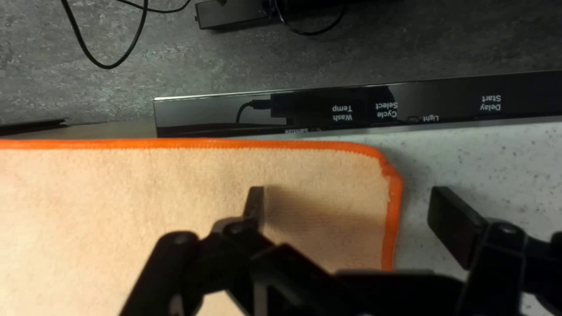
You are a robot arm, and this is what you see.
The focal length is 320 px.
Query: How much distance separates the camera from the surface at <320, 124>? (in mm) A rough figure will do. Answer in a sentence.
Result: The estimated depth of the surface at <320, 124> from the camera is 224 mm.
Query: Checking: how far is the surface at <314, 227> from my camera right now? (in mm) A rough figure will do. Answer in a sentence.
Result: As far as I can tell, the surface at <314, 227> is 167 mm from the camera.
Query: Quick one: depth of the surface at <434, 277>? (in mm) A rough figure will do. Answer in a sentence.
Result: The z-distance from the camera to the surface at <434, 277> is 94 mm.
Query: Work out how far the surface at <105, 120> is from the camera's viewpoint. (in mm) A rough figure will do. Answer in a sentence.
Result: In camera coordinates, the surface at <105, 120> has a depth of 1115 mm.
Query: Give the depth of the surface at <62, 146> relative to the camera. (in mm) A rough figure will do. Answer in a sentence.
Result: The camera is separated from the surface at <62, 146> by 171 mm.
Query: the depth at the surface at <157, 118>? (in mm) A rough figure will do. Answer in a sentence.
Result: From the lens, the surface at <157, 118> is about 233 mm away.
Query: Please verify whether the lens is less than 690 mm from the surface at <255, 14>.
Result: No
